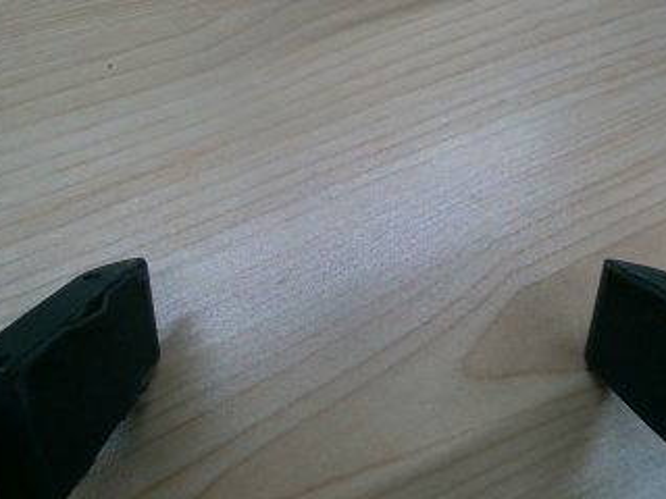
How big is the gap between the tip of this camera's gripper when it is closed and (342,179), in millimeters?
27

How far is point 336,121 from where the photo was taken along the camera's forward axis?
0.13m

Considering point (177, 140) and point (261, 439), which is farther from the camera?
point (177, 140)

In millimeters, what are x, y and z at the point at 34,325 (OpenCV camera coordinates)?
(-42, 11, 63)

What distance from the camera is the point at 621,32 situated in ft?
0.48

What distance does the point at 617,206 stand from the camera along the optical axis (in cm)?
11.6

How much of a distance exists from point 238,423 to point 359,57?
4.29 inches

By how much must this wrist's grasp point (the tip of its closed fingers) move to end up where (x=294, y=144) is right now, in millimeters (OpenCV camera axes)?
(-19, -36, 9)

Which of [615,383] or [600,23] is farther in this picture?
[600,23]

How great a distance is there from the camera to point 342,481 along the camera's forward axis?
87 mm

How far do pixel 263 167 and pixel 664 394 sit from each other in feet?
0.32

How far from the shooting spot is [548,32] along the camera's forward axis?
14.5 centimetres

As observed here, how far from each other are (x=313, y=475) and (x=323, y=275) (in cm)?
4.2

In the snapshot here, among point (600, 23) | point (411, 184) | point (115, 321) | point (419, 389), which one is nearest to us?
point (115, 321)

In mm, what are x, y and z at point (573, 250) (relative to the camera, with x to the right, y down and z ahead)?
(58, 0, 110)

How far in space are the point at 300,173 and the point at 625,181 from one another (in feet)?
0.28

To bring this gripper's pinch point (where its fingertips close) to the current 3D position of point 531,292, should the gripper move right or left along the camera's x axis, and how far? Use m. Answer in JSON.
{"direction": "right", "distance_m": 0.038}

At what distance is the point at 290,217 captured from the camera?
0.11 m

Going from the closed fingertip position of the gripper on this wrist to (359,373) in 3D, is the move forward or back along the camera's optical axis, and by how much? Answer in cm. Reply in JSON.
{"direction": "back", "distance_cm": 1.8}

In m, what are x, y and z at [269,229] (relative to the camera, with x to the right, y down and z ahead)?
(-0.016, -0.005, 0.111)

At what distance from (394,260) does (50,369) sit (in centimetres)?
7.2

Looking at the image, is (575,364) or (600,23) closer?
(575,364)

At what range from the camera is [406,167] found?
12.0 centimetres

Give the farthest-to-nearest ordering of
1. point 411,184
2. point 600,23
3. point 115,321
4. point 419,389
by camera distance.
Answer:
point 600,23
point 411,184
point 419,389
point 115,321

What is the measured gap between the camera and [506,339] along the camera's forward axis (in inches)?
3.92

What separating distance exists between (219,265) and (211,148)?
0.116 ft

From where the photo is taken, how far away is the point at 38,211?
0.11m
